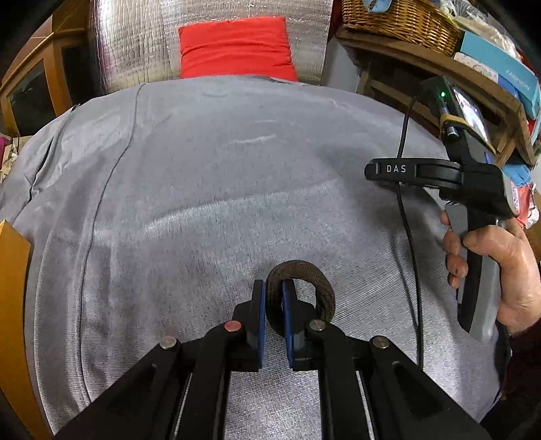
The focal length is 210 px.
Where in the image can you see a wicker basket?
(395, 20)

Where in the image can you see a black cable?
(411, 253)

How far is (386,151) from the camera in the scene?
268 millimetres

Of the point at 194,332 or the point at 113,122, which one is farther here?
the point at 113,122

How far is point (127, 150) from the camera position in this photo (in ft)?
0.882

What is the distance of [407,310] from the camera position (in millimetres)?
128

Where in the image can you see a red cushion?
(237, 47)

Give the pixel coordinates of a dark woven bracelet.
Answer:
[301,298]

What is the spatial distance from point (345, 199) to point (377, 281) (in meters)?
0.085

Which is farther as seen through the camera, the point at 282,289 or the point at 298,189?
the point at 298,189

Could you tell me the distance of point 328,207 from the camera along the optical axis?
0.186m

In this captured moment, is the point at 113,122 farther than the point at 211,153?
Yes

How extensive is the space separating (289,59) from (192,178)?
647 mm

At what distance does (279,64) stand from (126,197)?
63.5 cm

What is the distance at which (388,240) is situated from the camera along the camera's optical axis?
16.5 cm

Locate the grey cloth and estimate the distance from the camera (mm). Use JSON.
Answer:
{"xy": [219, 203], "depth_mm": 188}

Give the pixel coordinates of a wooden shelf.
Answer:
[422, 58]

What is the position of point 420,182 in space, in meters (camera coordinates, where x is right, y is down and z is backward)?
(0.130, -0.043, -0.142)

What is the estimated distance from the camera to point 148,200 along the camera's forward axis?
194mm

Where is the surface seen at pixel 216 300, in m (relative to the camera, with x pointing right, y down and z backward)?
(-0.037, 0.048, -0.137)

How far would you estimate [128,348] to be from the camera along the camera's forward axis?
0.355 ft

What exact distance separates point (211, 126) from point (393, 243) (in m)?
0.304

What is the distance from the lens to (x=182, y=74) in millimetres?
481
